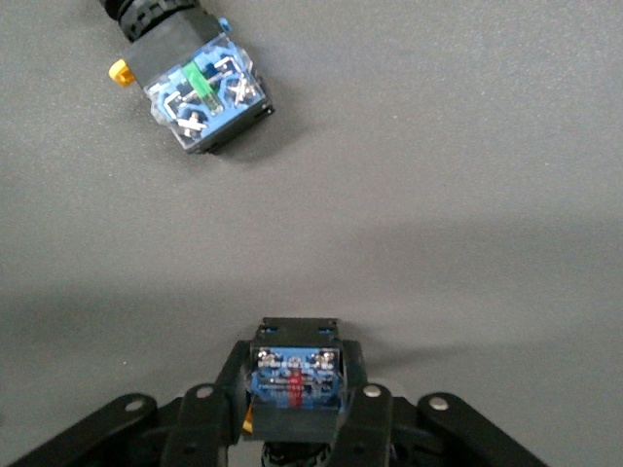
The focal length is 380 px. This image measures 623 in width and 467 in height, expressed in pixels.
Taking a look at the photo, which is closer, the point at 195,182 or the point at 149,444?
the point at 149,444

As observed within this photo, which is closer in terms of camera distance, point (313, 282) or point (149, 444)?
point (149, 444)

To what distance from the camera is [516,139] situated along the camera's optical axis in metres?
0.15

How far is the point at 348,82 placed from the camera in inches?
5.75

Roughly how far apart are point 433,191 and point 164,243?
0.371 feet

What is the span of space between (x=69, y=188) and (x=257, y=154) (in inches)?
3.13

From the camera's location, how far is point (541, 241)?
0.508 ft

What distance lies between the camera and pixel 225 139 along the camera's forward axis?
0.14m

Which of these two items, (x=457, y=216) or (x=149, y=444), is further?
(x=457, y=216)

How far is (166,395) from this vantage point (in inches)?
6.64

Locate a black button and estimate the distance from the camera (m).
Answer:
(295, 379), 0.139 m

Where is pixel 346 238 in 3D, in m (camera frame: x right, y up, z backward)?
(0.013, -0.002, -0.156)

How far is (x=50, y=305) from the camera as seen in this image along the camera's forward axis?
163 millimetres

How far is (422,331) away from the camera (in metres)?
0.16

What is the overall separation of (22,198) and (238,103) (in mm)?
106

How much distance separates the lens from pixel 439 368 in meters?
0.16

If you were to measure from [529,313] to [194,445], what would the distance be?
0.462 feet

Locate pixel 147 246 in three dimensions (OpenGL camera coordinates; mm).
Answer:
(-70, -5, -158)
